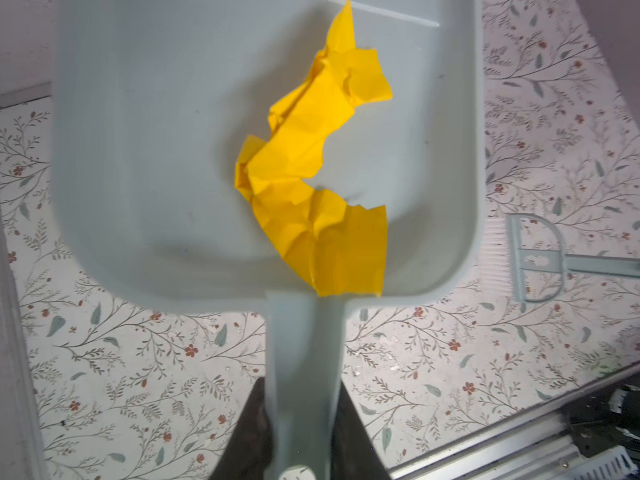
distance camera the point at <431, 157>
(Unit: cm) -> 11.2 centimeters
Checking: how far is the point at <412, 357> from my camera right now in cm? -> 44.3 centimeters
Is the separation between the point at <161, 165> and the camera under 11 centimeters? Yes or no? -> yes
I need the depth offset of the point at <552, 408> relative to the point at <426, 20>, please. (Unit: cm) -> 34.5 centimeters
If I drew a straight line from the point at <577, 173> to the point at <426, 20>, how long would it be in cm? -> 57.9 centimeters
In this photo, does the point at <373, 37> lie less than 20 centimeters from the point the shot was taken from? Yes or no? -> yes
What is the direct line distance between the point at <412, 357> and the point at <431, 157> in cm? -> 40.2 centimeters
